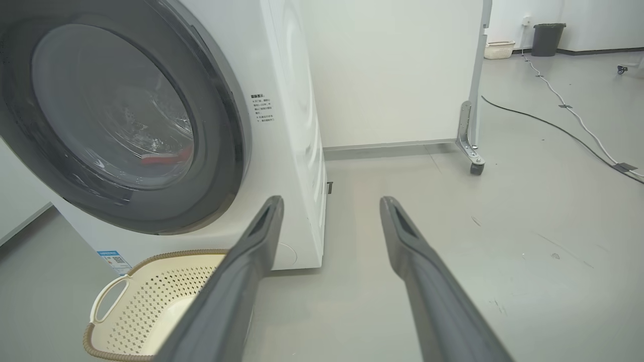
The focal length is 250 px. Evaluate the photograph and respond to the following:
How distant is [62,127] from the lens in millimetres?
431

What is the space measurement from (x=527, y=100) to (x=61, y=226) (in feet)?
7.83

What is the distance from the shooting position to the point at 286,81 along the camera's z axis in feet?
1.31

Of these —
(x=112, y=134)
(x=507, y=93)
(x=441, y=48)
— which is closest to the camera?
(x=112, y=134)

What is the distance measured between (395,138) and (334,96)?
29.9cm

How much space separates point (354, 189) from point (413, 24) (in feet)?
1.85

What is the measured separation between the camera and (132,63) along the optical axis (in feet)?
1.29

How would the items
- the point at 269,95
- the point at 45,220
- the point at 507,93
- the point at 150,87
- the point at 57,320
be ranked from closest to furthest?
1. the point at 269,95
2. the point at 150,87
3. the point at 57,320
4. the point at 45,220
5. the point at 507,93

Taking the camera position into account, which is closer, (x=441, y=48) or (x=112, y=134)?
(x=112, y=134)

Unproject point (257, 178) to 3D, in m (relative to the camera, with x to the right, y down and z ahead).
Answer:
(-0.112, 0.000, 0.457)

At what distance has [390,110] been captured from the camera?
3.058 feet

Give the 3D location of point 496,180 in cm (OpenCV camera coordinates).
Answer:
(61.6, 0.9, 84.3)

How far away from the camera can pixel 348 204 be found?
840 millimetres

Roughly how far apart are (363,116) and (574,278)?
29.65 inches

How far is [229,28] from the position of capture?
328mm

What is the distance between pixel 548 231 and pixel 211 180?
0.84 metres

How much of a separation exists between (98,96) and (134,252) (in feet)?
1.19

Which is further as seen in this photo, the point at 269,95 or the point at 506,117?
the point at 506,117

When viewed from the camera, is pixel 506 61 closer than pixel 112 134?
No

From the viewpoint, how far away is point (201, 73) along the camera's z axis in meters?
0.33

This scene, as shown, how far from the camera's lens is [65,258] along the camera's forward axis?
0.79 metres

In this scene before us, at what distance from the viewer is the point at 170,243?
56.5cm

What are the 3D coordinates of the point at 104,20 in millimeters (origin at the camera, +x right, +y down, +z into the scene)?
(-293, -216, 327)
